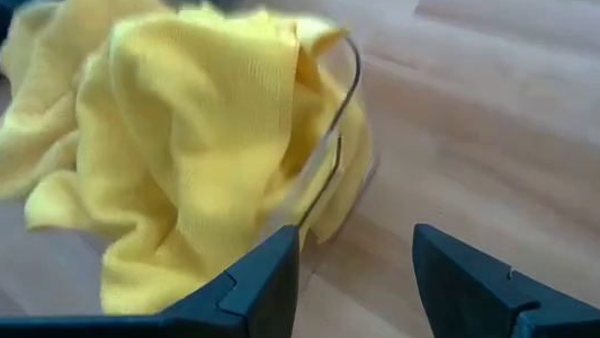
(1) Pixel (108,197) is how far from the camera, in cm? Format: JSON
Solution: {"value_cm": 20.2}
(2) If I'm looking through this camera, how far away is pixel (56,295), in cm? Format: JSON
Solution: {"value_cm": 35.6}
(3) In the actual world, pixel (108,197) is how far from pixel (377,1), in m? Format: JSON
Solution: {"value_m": 0.273}
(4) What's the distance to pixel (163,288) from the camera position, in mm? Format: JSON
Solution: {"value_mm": 175}
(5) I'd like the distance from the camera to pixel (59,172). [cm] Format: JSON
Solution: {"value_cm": 25.0}
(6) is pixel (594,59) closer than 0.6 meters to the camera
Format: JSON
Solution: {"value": true}
